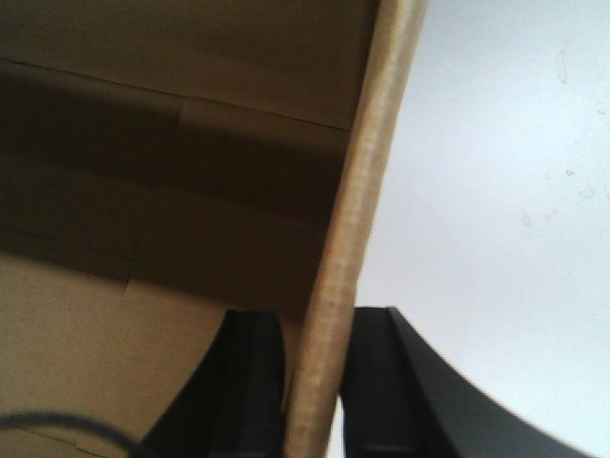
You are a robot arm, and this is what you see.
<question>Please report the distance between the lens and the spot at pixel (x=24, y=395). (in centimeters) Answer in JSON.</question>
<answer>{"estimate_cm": 30.7}</answer>
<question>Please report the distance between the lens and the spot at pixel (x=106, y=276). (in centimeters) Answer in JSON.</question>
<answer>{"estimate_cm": 34.4}</answer>
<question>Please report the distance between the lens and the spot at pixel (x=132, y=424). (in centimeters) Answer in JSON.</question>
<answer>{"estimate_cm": 30.2}</answer>
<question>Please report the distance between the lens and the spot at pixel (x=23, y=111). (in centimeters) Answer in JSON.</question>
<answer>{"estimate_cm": 38.6}</answer>
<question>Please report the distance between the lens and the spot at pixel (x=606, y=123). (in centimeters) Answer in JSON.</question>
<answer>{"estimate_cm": 37.5}</answer>
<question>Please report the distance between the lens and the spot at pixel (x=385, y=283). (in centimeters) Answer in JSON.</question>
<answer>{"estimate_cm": 35.5}</answer>
